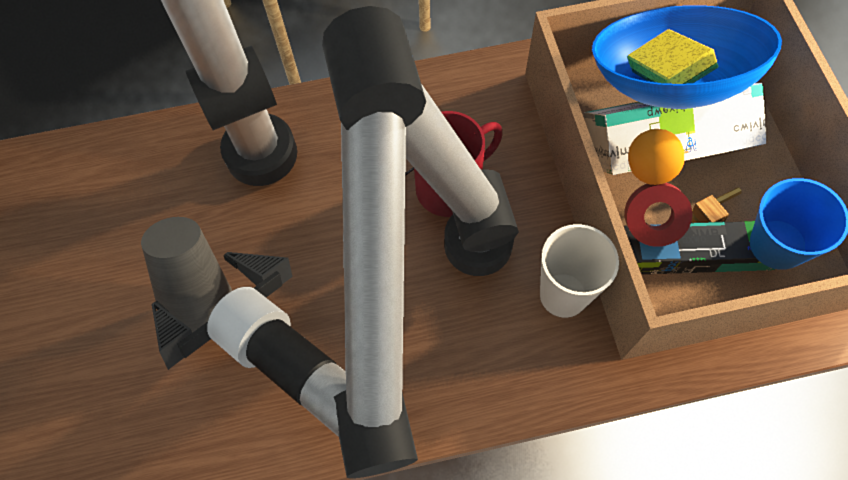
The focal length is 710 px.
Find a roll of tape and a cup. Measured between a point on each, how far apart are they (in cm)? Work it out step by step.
Roll of tape: at (660, 231), depth ≈ 78.4 cm
Cup: at (576, 269), depth ≈ 81.7 cm
Offset in the image plane ≈ 9.6 cm
Depth offset = 81.7 − 78.4 = 3.3 cm
Total distance = √(offset in the image plane² + depth offset²) = √(9.6² + 3.3²) = 10.2 cm
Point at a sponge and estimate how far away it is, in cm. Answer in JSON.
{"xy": [672, 59], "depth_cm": 79.1}
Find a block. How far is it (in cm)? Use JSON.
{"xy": [709, 211], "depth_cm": 83.1}
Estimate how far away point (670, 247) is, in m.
0.804
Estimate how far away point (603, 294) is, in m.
0.812
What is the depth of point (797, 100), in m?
0.859
